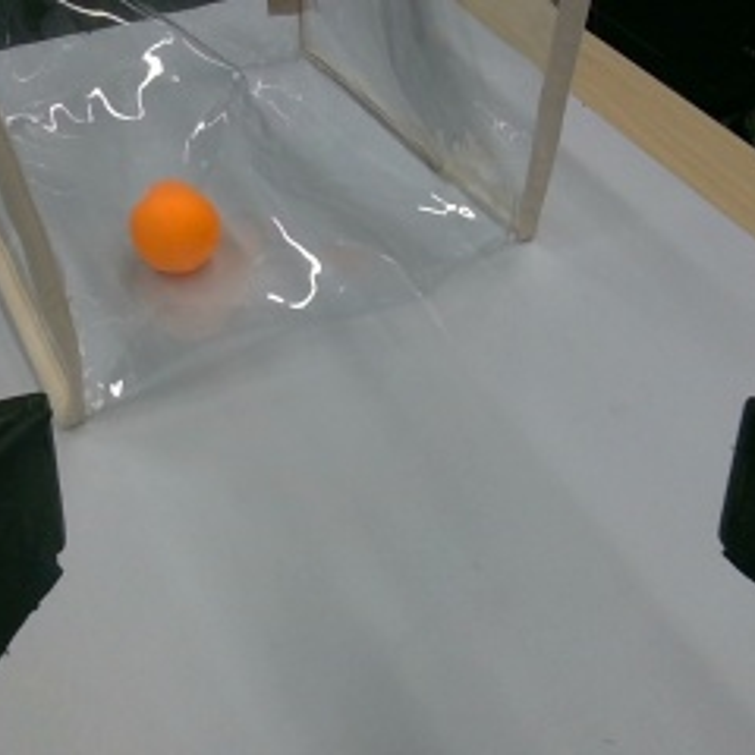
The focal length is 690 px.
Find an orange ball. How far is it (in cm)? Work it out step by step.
Pixel: (174, 218)
Edge pixels: (174, 180), (174, 272)
Size in the image = 272 - 180 = 92 px
True size: about 4.1 cm
Depth = focal length * true size / size in the image = 690 * 4.1 / 92 = 30.7 cm
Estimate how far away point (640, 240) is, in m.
0.347
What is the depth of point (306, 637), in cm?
22.9
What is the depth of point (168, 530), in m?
0.248
